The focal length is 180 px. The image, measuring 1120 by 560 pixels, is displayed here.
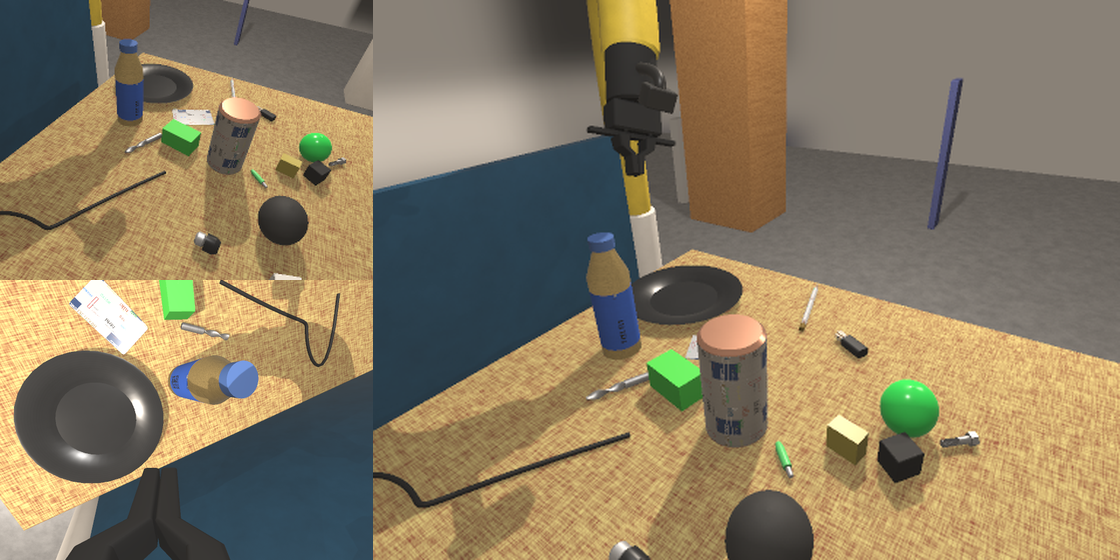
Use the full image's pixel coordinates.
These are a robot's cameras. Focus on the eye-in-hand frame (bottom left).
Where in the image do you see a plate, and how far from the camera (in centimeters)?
(88, 416), 26.1 centimeters

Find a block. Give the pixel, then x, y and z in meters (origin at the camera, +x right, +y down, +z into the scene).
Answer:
(177, 298), at (-0.012, -0.157, 0.240)

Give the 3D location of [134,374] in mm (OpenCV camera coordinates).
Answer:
(-73, -65, 261)

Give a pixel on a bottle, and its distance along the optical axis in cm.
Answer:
(213, 379), 16.6 cm

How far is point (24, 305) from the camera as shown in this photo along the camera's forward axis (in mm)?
221

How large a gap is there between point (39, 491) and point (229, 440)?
1.930 ft

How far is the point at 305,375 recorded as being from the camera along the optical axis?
377 millimetres

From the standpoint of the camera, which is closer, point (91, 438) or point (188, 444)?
point (91, 438)

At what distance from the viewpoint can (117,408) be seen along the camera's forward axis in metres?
0.27

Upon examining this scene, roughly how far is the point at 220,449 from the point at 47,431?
1.746 feet

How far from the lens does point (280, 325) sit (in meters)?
0.34

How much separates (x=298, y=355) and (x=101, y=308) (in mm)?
353

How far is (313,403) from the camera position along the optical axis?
31.38 inches

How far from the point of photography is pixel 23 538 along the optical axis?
1.03 metres

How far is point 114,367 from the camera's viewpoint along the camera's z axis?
25.3 centimetres

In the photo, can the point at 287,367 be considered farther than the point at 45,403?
Yes

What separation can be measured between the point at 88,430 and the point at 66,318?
14.7cm

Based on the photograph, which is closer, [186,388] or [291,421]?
[186,388]

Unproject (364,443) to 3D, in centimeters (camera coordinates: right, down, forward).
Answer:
(45.6, 5.9, 47.4)

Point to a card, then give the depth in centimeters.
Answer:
[109,315], 24.9 centimeters

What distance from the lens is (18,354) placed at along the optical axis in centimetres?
22.7
